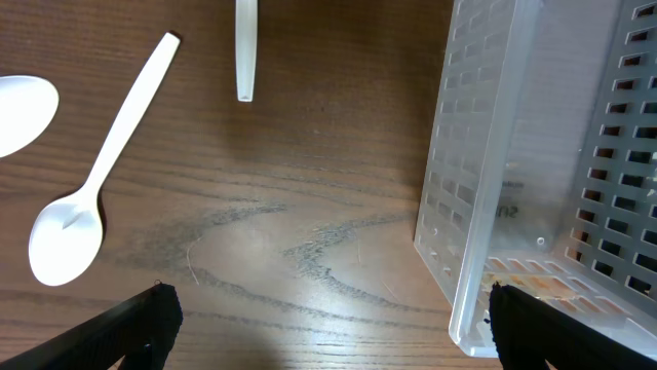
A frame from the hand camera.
If a hook dragged the white basket near [537, 220] horizontally until it reached the nearer side edge of the picture, would it move right or left? right
Scanning this image left to right, as in English, would you reach the white basket near [537, 220] before or after the centre? after
